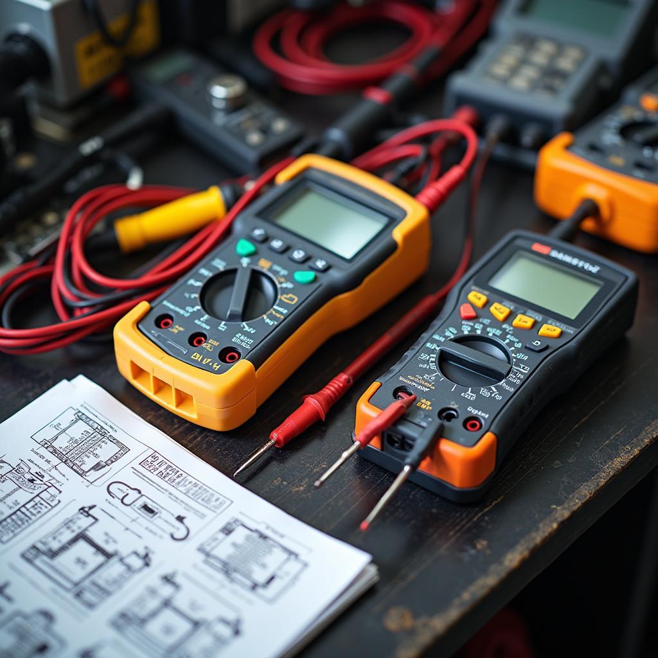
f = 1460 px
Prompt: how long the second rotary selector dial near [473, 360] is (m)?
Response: About 0.039 m, I think.

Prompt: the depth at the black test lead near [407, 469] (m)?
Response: 0.710 m, roughly.

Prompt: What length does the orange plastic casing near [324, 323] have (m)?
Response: Somewhere around 0.174 m.

